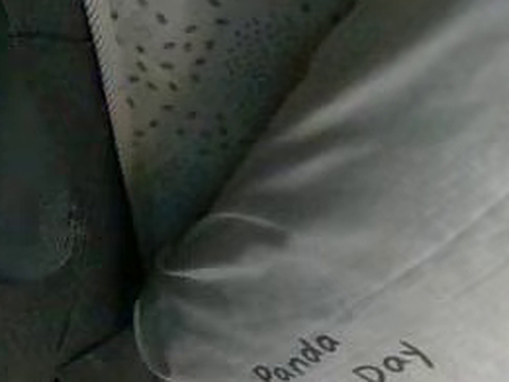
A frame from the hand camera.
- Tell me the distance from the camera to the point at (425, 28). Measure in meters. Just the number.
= 0.370
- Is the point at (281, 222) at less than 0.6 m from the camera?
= Yes.
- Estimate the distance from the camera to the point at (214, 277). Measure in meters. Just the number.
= 0.545
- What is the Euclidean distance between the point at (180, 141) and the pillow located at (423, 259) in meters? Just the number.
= 0.234
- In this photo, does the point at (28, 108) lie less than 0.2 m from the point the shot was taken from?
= Yes.
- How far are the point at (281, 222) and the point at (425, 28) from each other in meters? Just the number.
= 0.154
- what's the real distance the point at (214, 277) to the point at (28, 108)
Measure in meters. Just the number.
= 0.447
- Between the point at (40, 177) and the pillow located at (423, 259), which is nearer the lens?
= point at (40, 177)
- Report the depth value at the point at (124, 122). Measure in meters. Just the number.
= 0.598
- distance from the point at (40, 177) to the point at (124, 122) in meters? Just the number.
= 0.499
